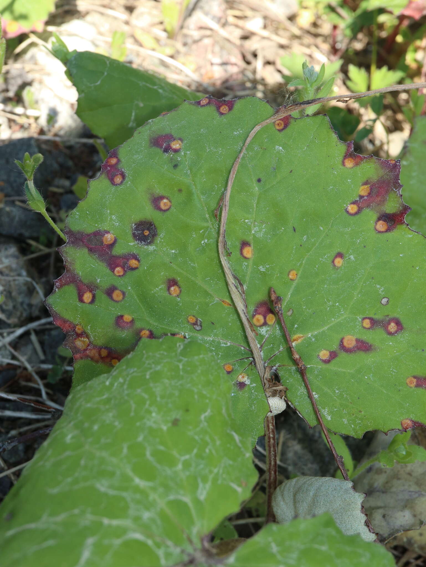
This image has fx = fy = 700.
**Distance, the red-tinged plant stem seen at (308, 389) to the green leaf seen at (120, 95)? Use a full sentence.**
A string stretched from the red-tinged plant stem seen at (308, 389) to the green leaf seen at (120, 95) would measure 11.7 centimetres.

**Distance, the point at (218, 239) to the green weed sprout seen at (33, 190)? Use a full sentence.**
A string stretched from the point at (218, 239) to the green weed sprout seen at (33, 190) would measure 5.4 centimetres.

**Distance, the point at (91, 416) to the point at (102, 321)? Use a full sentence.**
A string stretched from the point at (91, 416) to the point at (102, 321) would measure 3.6 centimetres.

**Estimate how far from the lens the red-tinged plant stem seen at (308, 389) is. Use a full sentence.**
In this image, the depth of the red-tinged plant stem seen at (308, 389) is roughly 20.1 centimetres.

